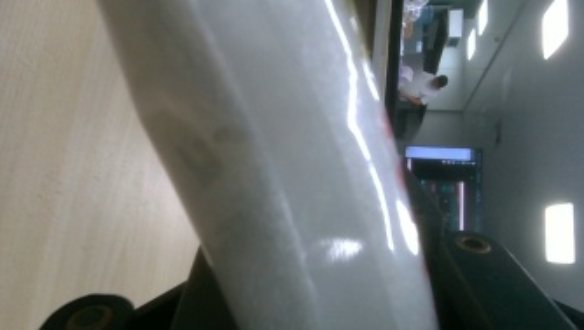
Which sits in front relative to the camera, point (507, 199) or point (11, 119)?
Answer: point (11, 119)
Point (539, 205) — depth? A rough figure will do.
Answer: about 2.9 meters
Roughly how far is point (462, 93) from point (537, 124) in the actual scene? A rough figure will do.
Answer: about 0.6 meters
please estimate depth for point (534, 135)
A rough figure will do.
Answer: about 2.9 meters
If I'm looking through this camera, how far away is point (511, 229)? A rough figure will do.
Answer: about 3.1 meters
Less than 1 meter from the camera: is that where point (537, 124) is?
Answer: no
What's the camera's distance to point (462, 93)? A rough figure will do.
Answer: about 3.2 meters
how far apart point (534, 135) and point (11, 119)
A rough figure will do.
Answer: about 3.4 meters
